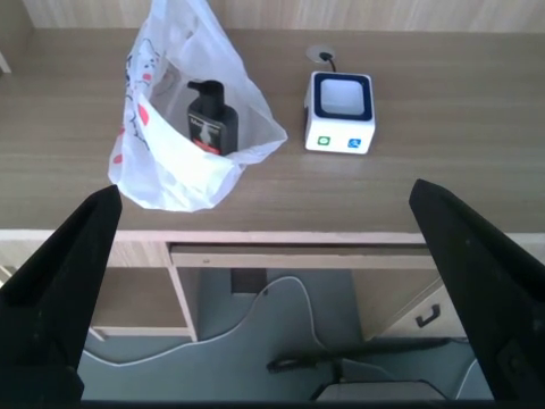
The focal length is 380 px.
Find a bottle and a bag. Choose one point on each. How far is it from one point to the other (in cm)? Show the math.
Bottle: pixel (212, 115), depth ≈ 48.6 cm
Bag: pixel (173, 176), depth ≈ 47.5 cm
Offset in the image plane ≈ 9.3 cm
Depth offset = 48.6 - 47.5 = 1.1 cm
Straight-line distance = √(offset in the image plane² + depth offset²) = √(9.3² + 1.1²) = 9.4 cm
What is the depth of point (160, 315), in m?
1.063
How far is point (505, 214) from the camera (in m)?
0.527
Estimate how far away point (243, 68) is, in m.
0.605
